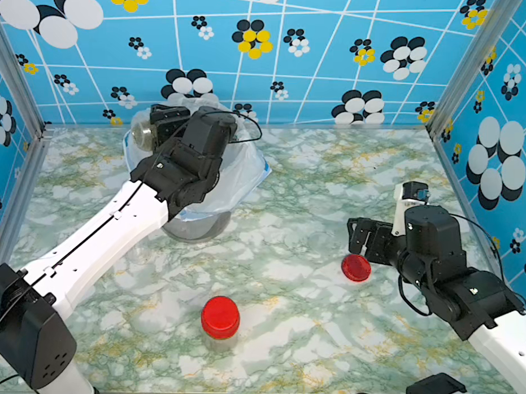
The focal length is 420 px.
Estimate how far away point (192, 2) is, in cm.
97.6
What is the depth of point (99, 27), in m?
1.023
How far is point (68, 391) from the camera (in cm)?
58.5
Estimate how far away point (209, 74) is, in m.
1.137
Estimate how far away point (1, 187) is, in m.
1.111
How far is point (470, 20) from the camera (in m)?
0.995
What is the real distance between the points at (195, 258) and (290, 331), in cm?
25.9
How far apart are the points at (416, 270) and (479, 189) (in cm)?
61.5
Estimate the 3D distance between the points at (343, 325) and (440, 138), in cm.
69.9
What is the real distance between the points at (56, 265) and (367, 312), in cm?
69.0
